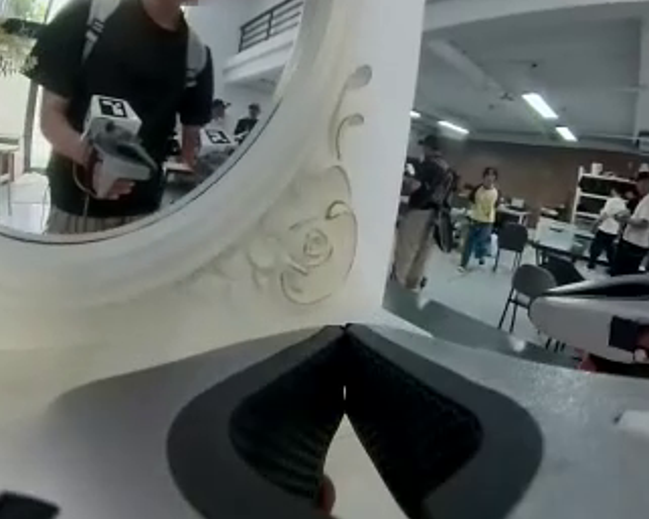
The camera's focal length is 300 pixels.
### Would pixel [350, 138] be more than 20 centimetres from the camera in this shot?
Yep.

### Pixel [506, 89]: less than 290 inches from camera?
Yep.

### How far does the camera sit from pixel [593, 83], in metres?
2.532 metres.

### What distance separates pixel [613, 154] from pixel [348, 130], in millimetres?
6750 millimetres.

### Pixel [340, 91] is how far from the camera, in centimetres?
30.4 centimetres.

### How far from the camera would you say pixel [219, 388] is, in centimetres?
7.9 centimetres.

